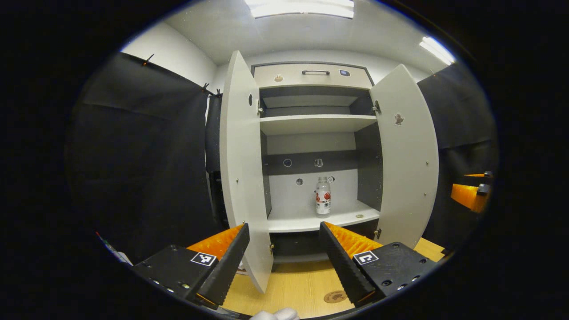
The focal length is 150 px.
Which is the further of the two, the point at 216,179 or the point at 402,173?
the point at 216,179

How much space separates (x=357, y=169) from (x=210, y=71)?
201.9 cm

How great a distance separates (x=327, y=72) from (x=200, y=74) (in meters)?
1.526

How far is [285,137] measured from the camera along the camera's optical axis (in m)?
0.720

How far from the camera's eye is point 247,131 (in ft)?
1.056

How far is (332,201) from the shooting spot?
0.717m

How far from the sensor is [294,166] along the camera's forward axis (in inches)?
28.36

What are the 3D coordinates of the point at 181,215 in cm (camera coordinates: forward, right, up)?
(67.8, -65.7, -38.8)

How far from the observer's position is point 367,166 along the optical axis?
0.594 meters

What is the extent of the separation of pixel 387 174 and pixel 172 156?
3.577ft

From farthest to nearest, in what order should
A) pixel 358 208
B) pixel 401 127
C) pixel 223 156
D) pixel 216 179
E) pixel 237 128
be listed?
1. pixel 216 179
2. pixel 358 208
3. pixel 401 127
4. pixel 237 128
5. pixel 223 156

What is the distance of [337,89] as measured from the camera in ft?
1.580

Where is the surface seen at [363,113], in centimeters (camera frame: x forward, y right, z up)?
(54.3, 36.7, 25.3)

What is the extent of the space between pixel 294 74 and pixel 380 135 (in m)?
0.432

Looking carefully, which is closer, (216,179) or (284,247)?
(284,247)

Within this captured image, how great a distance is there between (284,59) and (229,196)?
2.018m

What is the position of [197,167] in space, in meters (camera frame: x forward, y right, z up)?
(0.886, -0.619, -0.042)

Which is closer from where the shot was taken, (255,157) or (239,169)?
(239,169)

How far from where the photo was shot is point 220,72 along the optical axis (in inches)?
58.17

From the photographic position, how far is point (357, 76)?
1.476ft

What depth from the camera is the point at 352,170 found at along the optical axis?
0.713 metres

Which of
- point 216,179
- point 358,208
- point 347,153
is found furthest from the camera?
point 216,179

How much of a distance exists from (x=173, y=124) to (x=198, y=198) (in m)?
0.599
